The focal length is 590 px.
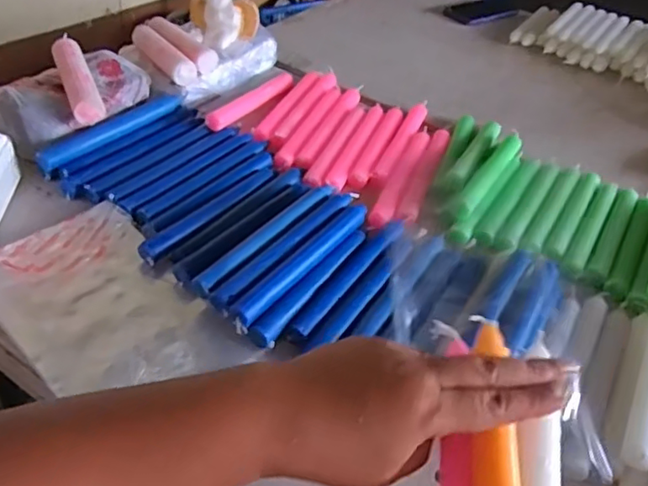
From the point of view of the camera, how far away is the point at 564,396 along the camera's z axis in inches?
11.91

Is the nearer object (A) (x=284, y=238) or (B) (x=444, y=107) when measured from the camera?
(A) (x=284, y=238)

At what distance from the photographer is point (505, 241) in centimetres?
64.3

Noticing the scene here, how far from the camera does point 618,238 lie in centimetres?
67.6

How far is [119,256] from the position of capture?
22.16 inches

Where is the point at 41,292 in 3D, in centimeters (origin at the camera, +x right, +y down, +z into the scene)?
(-25.1, 4.4, 51.5)

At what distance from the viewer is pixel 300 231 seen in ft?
1.906

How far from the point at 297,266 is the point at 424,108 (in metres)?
0.406

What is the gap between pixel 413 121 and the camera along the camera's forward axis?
32.34 inches

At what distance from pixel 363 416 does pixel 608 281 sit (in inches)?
17.27

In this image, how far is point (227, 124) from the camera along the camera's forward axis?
0.741 m

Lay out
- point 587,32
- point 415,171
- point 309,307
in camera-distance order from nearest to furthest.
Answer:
point 309,307, point 415,171, point 587,32

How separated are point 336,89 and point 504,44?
42.7cm

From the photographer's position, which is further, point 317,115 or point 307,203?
point 317,115

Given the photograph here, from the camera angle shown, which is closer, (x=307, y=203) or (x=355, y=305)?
(x=355, y=305)

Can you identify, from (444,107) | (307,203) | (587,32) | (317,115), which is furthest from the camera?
(587,32)

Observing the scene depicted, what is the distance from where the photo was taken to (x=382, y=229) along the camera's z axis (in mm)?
634

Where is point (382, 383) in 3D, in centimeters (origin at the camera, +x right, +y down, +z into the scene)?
(2.8, 6.7, 28.4)

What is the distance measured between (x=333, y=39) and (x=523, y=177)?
471 mm

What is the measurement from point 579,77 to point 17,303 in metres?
0.961

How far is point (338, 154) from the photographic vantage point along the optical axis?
28.95 inches

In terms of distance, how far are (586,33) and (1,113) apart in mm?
994

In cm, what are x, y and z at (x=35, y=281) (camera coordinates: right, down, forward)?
(-26.1, 3.5, 52.4)
